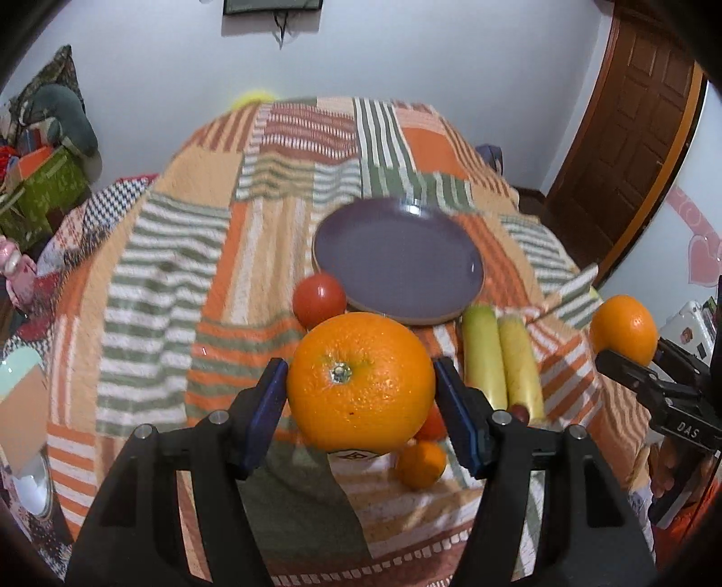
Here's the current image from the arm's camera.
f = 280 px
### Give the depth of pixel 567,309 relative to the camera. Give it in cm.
29.4

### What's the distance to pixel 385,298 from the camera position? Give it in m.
0.267

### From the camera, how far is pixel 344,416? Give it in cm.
9.1

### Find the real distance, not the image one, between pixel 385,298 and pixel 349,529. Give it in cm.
20.2

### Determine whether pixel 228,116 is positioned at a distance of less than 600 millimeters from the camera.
yep

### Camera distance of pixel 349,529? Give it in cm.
11.6

